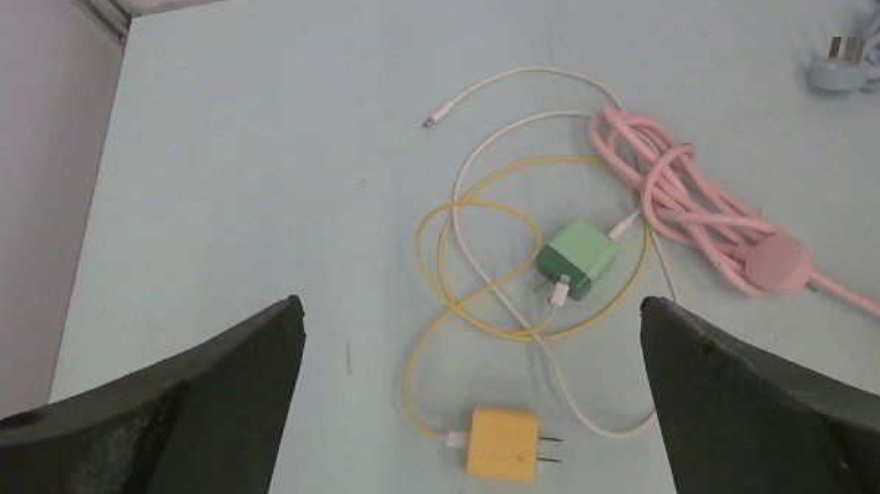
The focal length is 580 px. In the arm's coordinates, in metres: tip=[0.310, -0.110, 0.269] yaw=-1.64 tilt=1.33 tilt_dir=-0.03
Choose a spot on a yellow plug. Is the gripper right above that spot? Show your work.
Yellow plug: at (502, 444)
Spot straight below the gripper: (531, 428)
Gap right in the image ≈ -0.017 m
Gap up in the image ≈ -0.009 m
Image right, in the arm's axes = (cos(yaw), sin(yaw)) = (cos(-1.64), sin(-1.64)) = (-0.069, -0.998)
Image up, in the arm's axes = (-sin(yaw), cos(yaw)) = (0.998, -0.069)
Move = gap right × image right + gap up × image up = -0.017 × (-0.069, -0.998) + (-0.009) × (0.998, -0.069) = (-0.008, 0.018) m
Target = tip + move = (0.310, -0.110) + (-0.008, 0.018) = (0.302, -0.092) m
Length of the move = √((-0.008)² + 0.018²) = 0.01970 m
Lined up (within 0.02 m)? 0.01970 < 0.02, so yes
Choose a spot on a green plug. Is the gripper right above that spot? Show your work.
Green plug: at (579, 260)
Spot straight below the gripper: (531, 428)
Gap right in the image ≈ 0.039 m
Gap up in the image ≈ 0.108 m
Image right, in the arm's axes = (cos(yaw), sin(yaw)) = (cos(-1.64), sin(-1.64)) = (-0.069, -0.998)
Image up, in the arm's axes = (-sin(yaw), cos(yaw)) = (0.998, -0.069)
Move = gap right × image right + gap up × image up = 0.039 × (-0.069, -0.998) + 0.108 × (0.998, -0.069) = (0.105, -0.046) m
Target = tip + move = (0.310, -0.110) + (0.105, -0.046) = (0.415, -0.156) m
Length of the move = √(0.105² + (-0.046)²) = 0.115 m
Lined up (within 0.02 m)? 0.115 ≥ 0.02, so no
